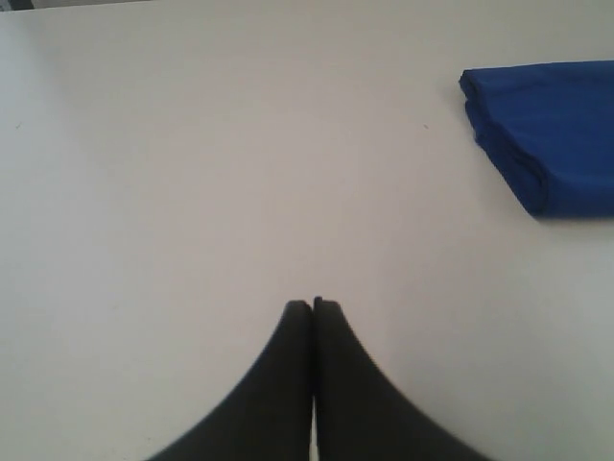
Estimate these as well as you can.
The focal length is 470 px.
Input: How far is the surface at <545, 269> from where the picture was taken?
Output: I'd say 286mm.
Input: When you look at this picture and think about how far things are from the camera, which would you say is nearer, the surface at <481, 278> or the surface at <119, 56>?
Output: Going with the surface at <481, 278>.
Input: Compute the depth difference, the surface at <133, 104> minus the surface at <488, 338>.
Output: My estimate is 195mm.
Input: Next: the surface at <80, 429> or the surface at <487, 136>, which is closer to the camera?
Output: The closer one is the surface at <80, 429>.
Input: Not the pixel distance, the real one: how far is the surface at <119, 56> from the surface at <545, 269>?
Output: Looks like 470mm.
